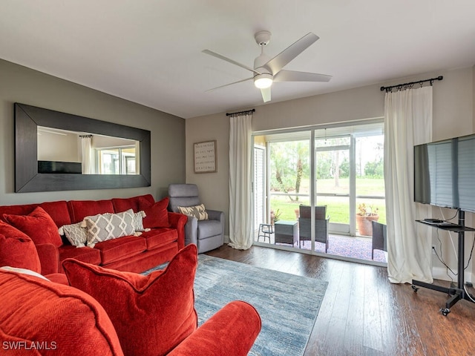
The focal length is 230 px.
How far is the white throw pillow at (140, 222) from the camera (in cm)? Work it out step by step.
Edges: (140, 211), (140, 231)
Actual size: about 31.2 cm
Size in the image = 231 - 211 = 20 px
Distance = focal length * actual size / size in the image = 230 * 31.2 / 20 = 358.8 cm
